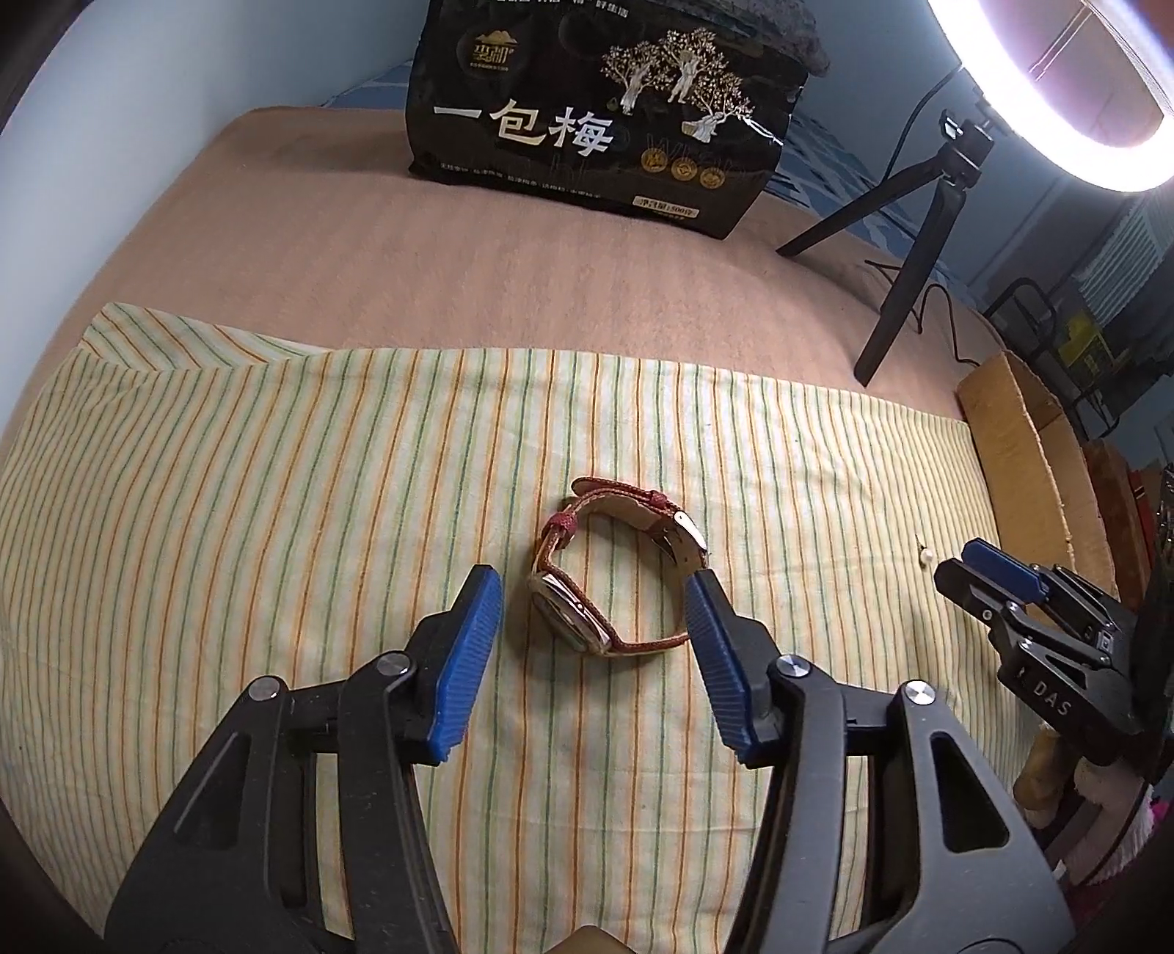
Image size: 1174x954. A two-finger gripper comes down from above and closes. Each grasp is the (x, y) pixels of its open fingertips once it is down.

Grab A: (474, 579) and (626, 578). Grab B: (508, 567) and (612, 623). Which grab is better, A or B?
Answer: A

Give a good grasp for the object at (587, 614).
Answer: [[491, 592], [611, 580]]

